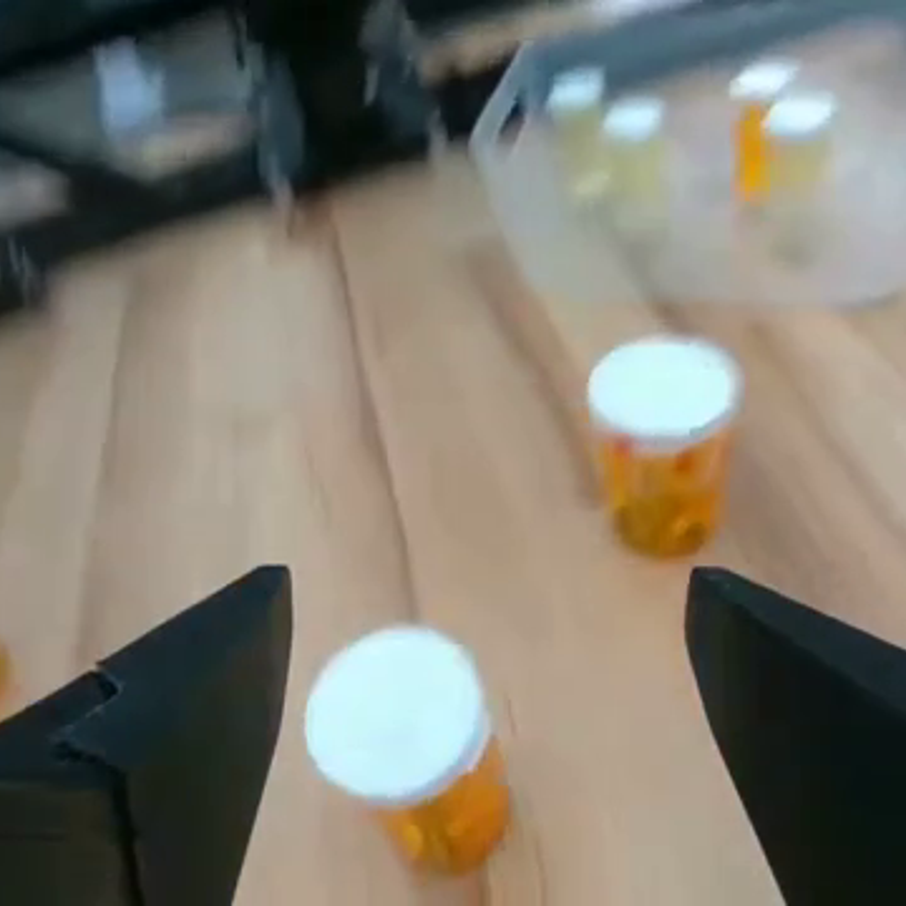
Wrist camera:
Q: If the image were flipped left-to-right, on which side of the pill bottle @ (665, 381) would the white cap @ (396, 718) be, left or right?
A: Right
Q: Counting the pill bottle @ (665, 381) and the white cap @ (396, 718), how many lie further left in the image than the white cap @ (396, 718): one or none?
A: None
